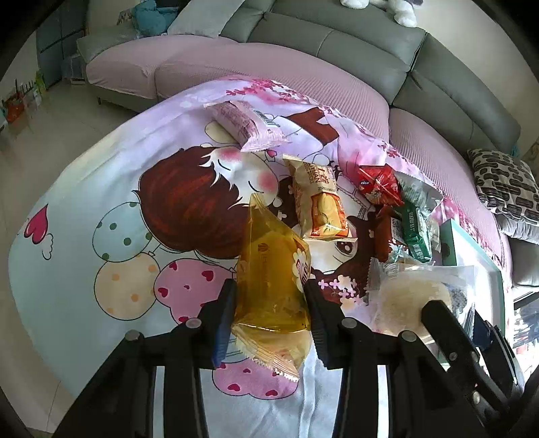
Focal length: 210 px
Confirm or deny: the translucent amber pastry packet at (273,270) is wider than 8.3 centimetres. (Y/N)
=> N.
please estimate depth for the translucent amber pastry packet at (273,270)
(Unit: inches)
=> 4.2 inches.
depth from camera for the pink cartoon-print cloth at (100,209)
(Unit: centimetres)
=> 15.2 centimetres.
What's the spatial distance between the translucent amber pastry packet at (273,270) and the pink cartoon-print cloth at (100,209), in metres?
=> 0.177 metres.
